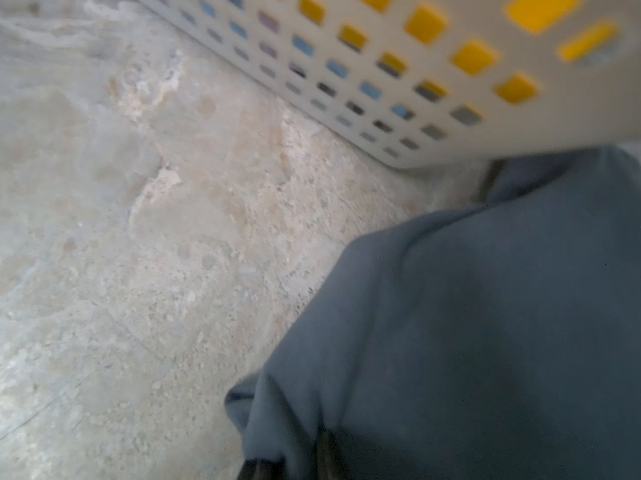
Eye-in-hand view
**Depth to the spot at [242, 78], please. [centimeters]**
approximately 11.8 centimeters

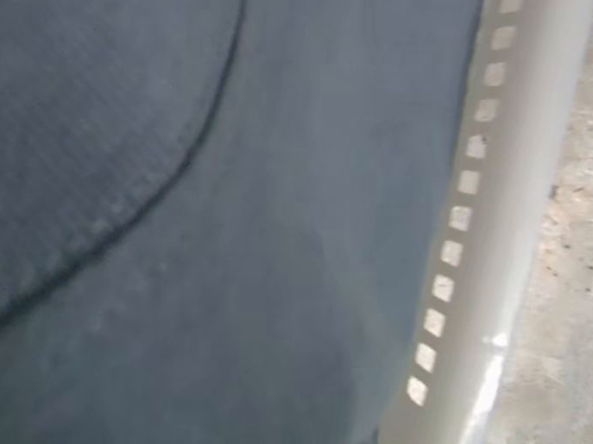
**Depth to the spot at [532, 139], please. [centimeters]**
approximately 16.8 centimeters

